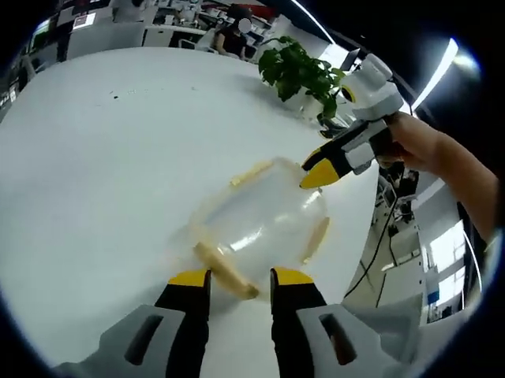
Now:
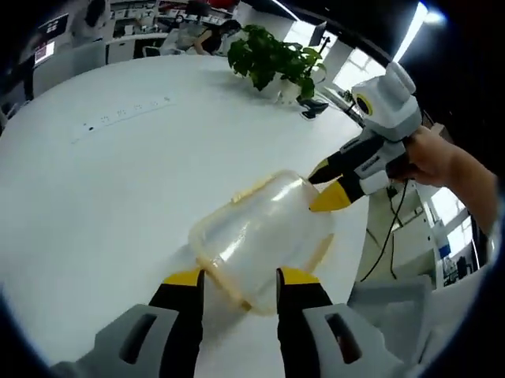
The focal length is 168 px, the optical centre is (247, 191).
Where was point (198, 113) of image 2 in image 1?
[220, 108]
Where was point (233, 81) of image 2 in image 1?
[261, 89]
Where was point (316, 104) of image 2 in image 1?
[335, 126]
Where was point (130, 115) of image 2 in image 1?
[156, 94]
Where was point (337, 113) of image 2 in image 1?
hidden
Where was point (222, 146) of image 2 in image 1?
[237, 142]
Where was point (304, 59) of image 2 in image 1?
[332, 79]
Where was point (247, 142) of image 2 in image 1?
[262, 144]
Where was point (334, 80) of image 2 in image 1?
hidden
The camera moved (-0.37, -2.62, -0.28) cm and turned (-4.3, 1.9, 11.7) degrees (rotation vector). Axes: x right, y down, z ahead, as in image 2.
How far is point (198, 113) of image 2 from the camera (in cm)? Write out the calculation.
Same point in image 1: (220, 108)
Lens distortion: too large to triangulate
Estimated depth ≈ 35.3 cm
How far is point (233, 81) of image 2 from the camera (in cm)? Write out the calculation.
Same point in image 1: (261, 89)
Lens distortion: too large to triangulate
Estimated depth ≈ 58.1 cm
